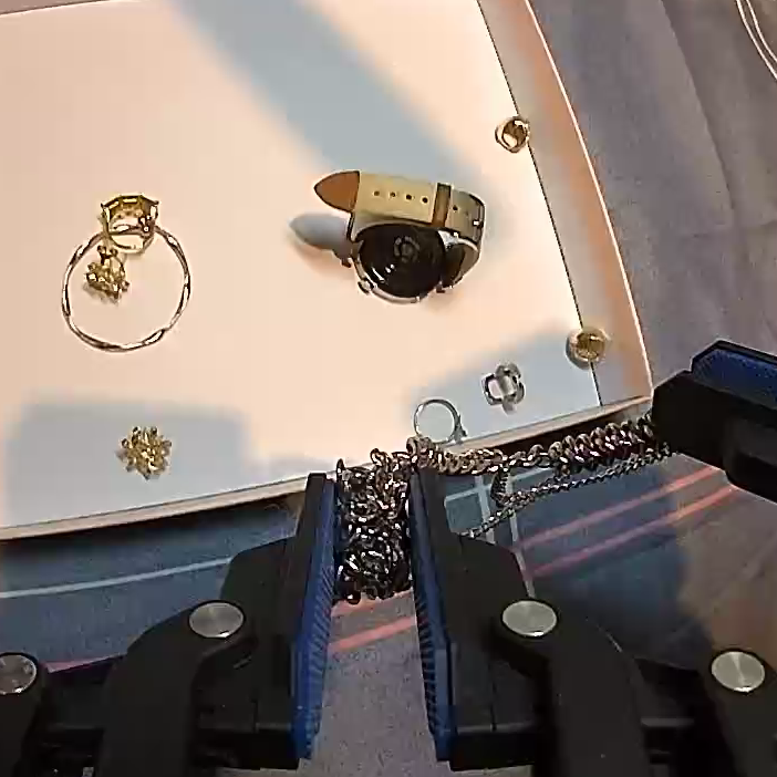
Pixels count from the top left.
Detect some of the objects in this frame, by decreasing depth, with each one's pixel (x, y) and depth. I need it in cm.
- gold ring: [588, 345], 30.3 cm
- silver ring: [504, 387], 29.3 cm
- wristwatch: [411, 239], 28.4 cm

